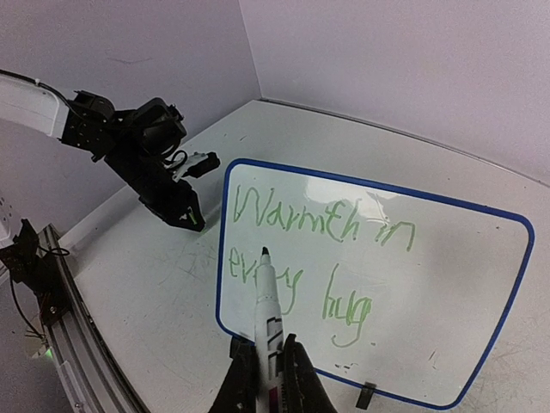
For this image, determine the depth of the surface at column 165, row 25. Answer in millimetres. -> It's about 625 millimetres away.
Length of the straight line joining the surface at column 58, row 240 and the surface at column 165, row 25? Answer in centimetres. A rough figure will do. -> It's about 60 centimetres.
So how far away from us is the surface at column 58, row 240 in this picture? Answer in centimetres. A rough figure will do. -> That's 60 centimetres.
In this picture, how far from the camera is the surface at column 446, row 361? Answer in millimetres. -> The camera is 223 millimetres from the surface at column 446, row 361.
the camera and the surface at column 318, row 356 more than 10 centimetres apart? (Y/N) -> Y
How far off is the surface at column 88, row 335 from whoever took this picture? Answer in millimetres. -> Around 386 millimetres.
